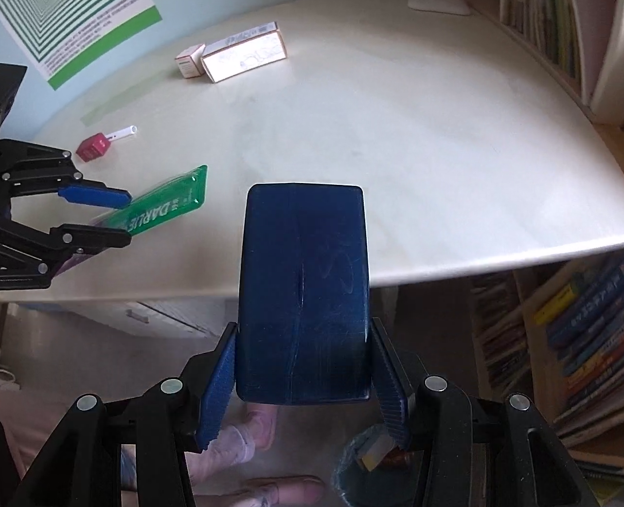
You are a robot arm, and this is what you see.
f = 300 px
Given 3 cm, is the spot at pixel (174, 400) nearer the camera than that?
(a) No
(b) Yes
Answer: a
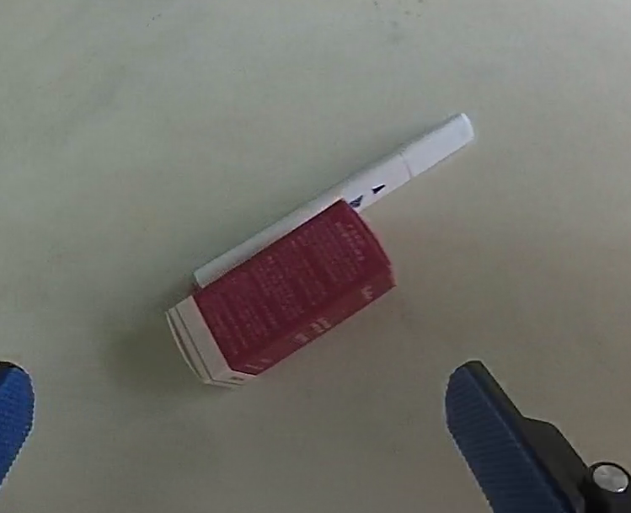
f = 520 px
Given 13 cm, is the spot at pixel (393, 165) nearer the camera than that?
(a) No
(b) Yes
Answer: a
